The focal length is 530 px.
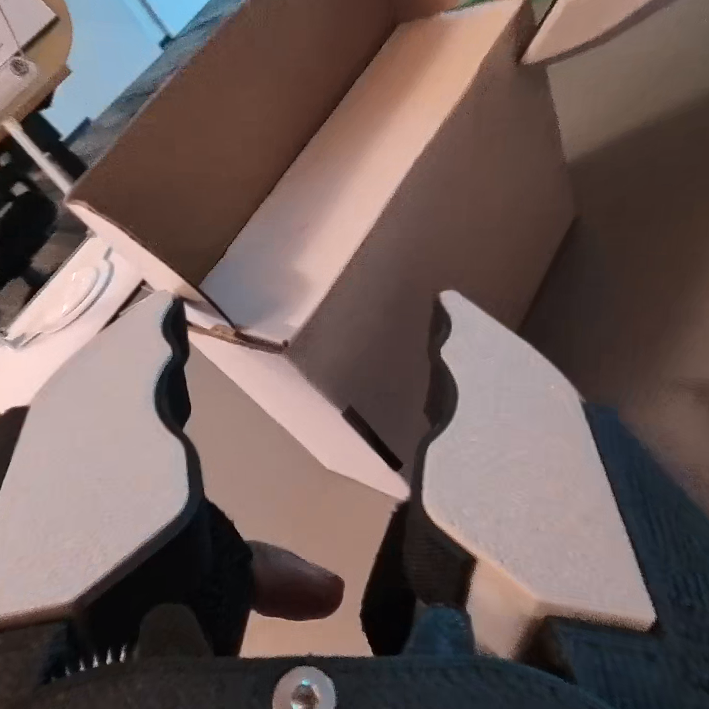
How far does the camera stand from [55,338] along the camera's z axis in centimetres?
43.6

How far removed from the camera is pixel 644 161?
255 mm

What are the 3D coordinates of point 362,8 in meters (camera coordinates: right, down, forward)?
(0.002, -0.126, 0.188)

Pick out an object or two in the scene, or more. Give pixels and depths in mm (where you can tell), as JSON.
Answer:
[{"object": "white side ear", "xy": [293, 415]}, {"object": "mailer box", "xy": [362, 167], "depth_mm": 163}]

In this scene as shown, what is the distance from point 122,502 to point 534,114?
19.6cm

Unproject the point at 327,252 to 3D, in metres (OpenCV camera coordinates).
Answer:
(-0.008, -0.029, 0.148)

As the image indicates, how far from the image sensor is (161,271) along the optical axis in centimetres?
13.9

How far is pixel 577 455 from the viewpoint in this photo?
8.4cm

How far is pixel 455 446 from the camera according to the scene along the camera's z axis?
0.276 ft

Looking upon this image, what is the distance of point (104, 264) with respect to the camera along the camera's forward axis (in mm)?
471

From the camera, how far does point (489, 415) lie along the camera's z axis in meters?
0.090

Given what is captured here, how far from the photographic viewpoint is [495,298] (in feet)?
0.689
